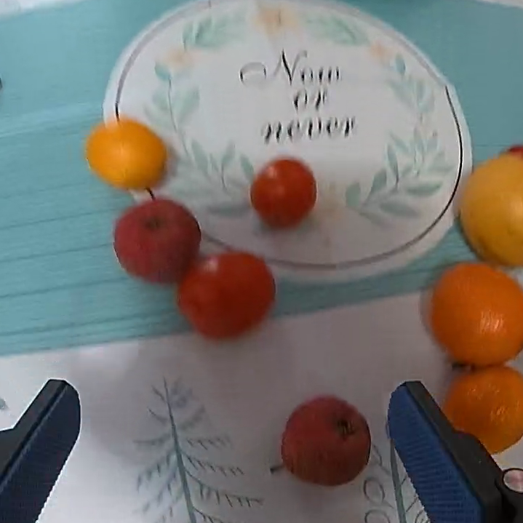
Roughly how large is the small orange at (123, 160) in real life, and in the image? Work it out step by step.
Physical size: about 2.9 cm
Opposite edges: (111, 185), (142, 123)
Apparent size = sqrt((142 - 111)^2 + (185 - 123)^2) = 69 px
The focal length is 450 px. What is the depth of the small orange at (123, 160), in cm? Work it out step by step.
Depth = focal length * physical size / apparent size = 450 * 2.9 / 69 = 18.9 cm
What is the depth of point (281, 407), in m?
0.169
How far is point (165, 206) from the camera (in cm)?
16.8
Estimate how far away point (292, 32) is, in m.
0.242
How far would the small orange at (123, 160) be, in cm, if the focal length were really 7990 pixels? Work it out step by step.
Depth = focal length * physical size / apparent size = 7990 * 2.9 / 69 = 335.8 cm
